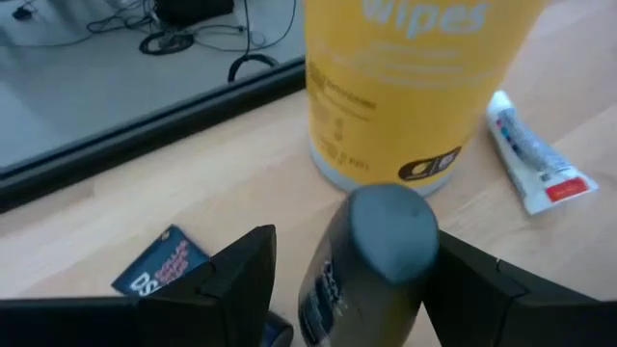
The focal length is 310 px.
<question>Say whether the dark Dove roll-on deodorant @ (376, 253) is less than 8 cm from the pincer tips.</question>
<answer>yes</answer>
